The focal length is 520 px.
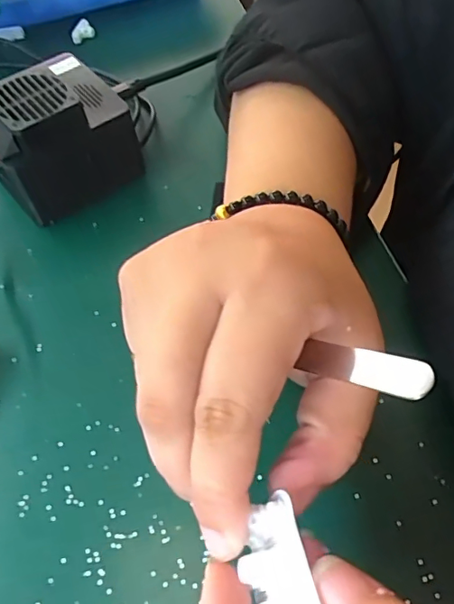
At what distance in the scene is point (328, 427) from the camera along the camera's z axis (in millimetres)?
154

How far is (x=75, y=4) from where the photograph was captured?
16.78 inches

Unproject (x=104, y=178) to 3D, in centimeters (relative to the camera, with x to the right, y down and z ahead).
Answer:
(-7.2, -7.2, 31.9)

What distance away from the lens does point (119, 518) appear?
21.9 centimetres

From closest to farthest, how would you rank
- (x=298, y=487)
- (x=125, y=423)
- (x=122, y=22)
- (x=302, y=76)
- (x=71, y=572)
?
(x=298, y=487)
(x=71, y=572)
(x=125, y=423)
(x=302, y=76)
(x=122, y=22)

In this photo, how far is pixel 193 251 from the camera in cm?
14.9

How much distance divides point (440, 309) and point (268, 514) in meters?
0.136

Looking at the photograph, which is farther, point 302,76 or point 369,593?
point 302,76

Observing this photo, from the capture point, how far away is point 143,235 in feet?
1.012

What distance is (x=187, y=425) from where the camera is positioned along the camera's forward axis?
14.1 cm

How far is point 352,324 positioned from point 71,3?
38.2 cm

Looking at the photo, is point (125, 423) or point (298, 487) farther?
point (125, 423)

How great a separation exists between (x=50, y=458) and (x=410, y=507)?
16.0 cm

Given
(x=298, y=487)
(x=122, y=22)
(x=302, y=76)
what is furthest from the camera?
(x=122, y=22)

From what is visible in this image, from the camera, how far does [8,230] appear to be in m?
0.316

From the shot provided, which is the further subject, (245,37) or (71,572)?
(245,37)

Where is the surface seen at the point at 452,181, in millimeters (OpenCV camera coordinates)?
(109, -58, 250)

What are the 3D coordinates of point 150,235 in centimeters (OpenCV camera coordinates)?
(-4.4, -3.8, 31.0)

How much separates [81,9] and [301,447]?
0.416 metres

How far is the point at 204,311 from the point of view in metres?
0.144

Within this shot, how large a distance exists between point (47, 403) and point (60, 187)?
4.94 inches

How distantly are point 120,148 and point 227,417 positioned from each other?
22.6cm

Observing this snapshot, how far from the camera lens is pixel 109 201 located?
1.059ft
